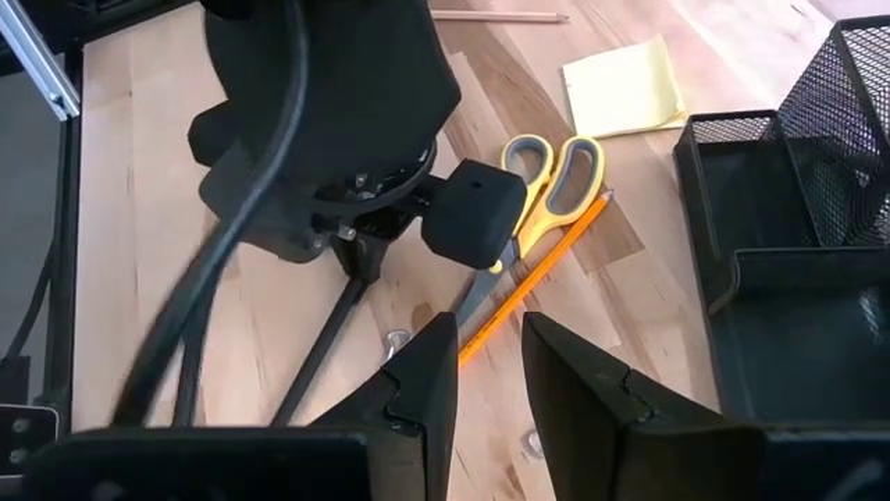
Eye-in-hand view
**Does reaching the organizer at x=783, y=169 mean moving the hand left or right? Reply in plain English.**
Aligning the TCP with the organizer at x=783, y=169 requires a shift to the right.

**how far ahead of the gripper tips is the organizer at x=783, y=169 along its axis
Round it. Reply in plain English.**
To be level with the organizer at x=783, y=169, the gripper must still advance 18 cm.

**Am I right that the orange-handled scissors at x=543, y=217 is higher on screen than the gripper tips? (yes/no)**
Yes.

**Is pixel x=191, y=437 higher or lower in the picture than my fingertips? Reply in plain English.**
Pixel x=191, y=437 is lower in the picture.

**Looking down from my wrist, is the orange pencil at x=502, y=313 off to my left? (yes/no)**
no

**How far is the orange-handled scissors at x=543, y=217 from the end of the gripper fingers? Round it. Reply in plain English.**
Right now, the orange-handled scissors at x=543, y=217 is 20 cm from the gripper tips.

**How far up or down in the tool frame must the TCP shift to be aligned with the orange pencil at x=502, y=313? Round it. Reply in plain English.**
The gripper's vertical error to the orange pencil at x=502, y=313, expressed in its own frame, is 8 cm down.

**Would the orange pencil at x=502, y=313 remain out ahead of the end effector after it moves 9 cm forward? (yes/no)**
yes

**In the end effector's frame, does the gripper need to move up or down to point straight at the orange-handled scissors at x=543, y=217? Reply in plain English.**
For pointing at the orange-handled scissors at x=543, y=217, the required vertical shift in the tool frame is down.

